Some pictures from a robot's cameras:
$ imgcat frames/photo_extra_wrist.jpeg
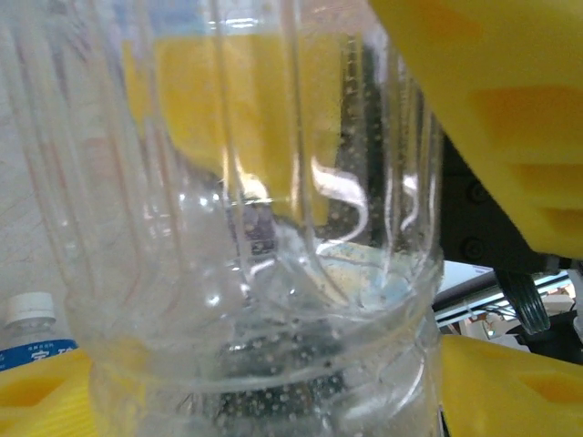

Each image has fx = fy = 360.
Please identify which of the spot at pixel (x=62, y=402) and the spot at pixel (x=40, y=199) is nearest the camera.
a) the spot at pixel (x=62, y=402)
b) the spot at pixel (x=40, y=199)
a)
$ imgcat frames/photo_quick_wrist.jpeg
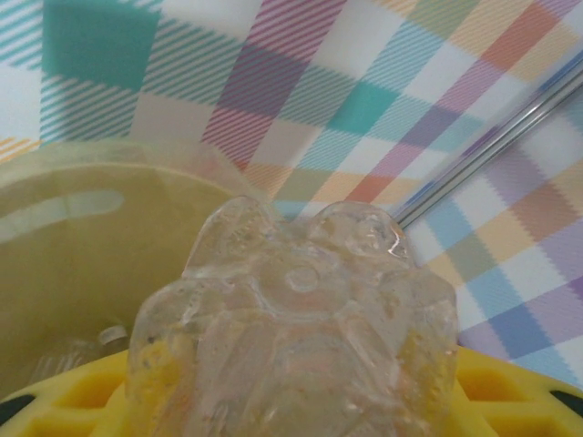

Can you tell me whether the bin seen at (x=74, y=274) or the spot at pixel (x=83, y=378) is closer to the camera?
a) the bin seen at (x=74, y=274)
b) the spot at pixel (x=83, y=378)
b)
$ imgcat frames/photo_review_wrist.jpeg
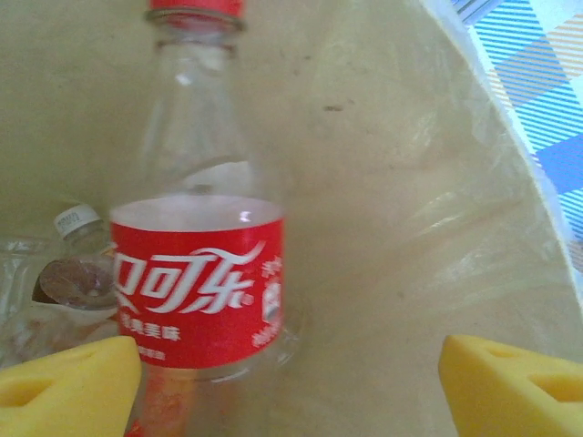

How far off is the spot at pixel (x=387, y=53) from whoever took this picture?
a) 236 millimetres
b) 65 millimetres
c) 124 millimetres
c)
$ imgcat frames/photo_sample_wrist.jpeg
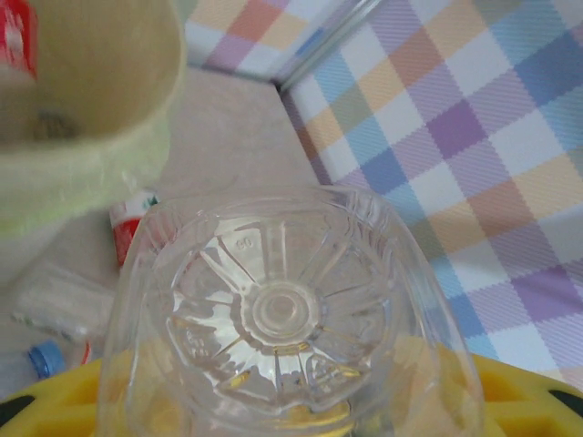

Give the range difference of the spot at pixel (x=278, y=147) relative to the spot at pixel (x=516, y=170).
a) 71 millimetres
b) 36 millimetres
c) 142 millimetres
c)
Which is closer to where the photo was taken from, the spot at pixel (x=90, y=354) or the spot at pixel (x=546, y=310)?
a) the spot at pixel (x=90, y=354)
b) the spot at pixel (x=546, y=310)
a)
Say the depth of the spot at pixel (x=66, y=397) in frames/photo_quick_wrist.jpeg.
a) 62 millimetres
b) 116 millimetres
a)
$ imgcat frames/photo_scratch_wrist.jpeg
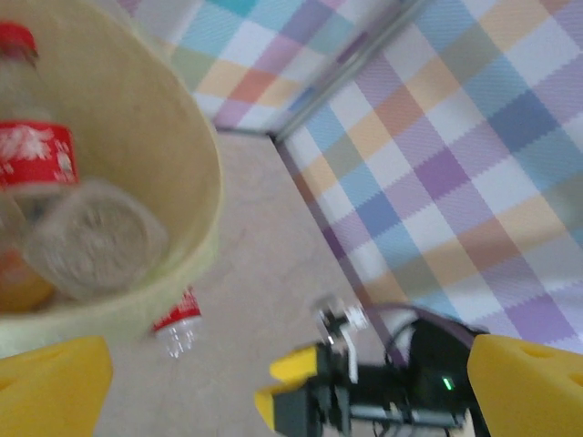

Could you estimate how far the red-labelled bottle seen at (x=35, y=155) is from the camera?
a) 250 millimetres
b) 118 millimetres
a)
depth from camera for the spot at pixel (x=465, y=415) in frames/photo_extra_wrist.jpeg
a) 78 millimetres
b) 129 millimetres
a)
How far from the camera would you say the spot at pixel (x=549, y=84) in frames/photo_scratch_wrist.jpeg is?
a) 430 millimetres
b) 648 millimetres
b)
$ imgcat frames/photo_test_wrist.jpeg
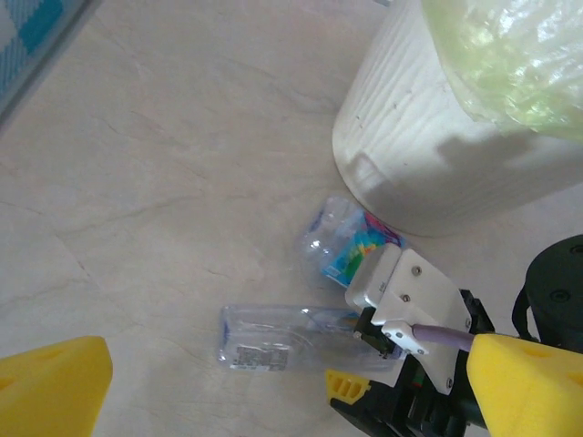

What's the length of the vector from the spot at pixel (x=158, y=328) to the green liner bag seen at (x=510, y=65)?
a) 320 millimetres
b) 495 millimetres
a)
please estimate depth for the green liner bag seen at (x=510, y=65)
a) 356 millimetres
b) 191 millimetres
b)
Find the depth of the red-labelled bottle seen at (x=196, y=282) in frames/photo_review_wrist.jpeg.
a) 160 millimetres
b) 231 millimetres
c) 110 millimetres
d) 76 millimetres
c)
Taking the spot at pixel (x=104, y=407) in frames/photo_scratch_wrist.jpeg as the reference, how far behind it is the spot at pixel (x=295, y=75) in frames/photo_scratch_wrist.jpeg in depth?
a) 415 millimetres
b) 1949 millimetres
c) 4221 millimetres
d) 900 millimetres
a)
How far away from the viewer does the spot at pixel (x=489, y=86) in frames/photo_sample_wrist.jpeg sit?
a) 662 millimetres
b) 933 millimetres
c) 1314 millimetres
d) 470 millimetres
a)
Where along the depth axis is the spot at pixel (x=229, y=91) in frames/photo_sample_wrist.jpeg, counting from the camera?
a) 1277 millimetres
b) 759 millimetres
b)
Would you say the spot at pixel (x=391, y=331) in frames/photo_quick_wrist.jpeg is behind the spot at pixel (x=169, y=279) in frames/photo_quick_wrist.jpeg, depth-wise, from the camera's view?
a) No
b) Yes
a)
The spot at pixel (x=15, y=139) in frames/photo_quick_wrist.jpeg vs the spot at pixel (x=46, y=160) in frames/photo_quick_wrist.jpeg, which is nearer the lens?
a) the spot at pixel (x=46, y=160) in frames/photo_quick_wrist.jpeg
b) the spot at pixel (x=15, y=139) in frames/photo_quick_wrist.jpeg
a)
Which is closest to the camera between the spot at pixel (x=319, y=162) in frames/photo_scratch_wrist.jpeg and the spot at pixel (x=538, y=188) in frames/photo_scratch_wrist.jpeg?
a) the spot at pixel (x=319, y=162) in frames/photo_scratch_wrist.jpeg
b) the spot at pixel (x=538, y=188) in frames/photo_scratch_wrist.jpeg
b)
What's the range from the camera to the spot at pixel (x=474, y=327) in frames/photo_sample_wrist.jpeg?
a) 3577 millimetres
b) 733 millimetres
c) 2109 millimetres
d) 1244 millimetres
b)
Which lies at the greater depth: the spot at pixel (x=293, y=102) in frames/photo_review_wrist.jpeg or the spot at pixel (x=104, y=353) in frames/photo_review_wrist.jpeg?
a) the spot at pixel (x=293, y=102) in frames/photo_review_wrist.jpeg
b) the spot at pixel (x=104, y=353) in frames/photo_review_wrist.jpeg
a)
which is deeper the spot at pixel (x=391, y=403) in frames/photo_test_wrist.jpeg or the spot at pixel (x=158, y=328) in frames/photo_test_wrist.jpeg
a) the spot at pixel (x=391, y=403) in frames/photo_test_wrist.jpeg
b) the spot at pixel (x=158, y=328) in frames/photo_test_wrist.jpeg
b)
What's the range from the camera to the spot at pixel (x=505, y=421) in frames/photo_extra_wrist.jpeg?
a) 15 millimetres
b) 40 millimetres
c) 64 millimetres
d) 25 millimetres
c)
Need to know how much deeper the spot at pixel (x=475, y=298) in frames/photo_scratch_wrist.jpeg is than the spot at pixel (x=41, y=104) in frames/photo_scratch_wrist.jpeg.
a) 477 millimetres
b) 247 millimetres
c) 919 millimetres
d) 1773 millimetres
a)
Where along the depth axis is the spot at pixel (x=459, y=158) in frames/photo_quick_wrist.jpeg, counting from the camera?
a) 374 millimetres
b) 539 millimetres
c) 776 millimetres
c)
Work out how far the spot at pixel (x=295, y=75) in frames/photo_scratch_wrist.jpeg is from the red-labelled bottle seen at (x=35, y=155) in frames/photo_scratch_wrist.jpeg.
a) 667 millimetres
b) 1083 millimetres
a)
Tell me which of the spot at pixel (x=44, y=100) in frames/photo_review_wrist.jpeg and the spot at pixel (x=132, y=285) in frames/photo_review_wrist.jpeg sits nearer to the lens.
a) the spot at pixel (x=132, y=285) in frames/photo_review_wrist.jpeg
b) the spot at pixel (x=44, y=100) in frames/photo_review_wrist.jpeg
a)
